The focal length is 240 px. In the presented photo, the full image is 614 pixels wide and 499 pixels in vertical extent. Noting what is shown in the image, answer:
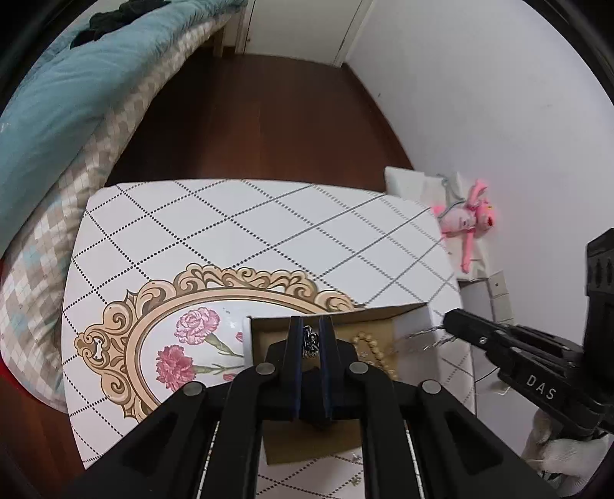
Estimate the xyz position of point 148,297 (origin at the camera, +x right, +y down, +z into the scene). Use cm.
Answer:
(-17.1, 3.9, 20.7)

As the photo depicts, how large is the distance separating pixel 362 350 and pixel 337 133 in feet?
3.807

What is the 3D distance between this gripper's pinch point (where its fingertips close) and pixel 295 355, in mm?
46

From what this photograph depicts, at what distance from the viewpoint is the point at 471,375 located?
27.6 centimetres

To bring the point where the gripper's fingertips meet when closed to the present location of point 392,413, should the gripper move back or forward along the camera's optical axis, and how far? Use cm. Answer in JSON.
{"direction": "back", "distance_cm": 7.8}

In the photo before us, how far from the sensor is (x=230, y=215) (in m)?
0.270

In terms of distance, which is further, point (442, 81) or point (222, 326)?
point (442, 81)

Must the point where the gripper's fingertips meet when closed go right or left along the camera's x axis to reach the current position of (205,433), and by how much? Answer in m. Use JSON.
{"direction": "left", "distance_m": 0.031}

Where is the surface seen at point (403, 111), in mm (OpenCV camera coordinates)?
(522, -828, 1036)

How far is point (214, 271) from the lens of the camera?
0.789 ft

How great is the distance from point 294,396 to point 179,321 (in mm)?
192

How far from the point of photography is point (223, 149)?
2.839 feet

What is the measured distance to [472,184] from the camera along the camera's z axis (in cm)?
71.1

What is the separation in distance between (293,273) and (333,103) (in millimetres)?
1413

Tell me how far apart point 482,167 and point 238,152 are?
3.198 feet

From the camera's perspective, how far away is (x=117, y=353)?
0.567ft

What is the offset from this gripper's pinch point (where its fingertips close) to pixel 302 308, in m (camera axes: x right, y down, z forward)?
(-0.006, 0.017, 0.122)

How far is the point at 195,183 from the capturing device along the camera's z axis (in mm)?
272

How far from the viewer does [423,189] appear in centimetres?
77.5

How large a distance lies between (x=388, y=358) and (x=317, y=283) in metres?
0.125

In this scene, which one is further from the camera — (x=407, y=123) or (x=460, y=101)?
(x=407, y=123)

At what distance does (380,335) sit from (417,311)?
0.057 meters

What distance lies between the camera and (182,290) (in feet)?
0.728

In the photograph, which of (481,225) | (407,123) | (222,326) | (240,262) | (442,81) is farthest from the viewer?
(407,123)

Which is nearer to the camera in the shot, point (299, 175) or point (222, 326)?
point (222, 326)

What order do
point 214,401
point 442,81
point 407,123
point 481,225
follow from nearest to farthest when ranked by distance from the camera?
point 214,401 < point 481,225 < point 442,81 < point 407,123

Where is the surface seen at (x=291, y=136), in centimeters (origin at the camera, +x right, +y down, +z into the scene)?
(-8.0, -58.6, 100.3)
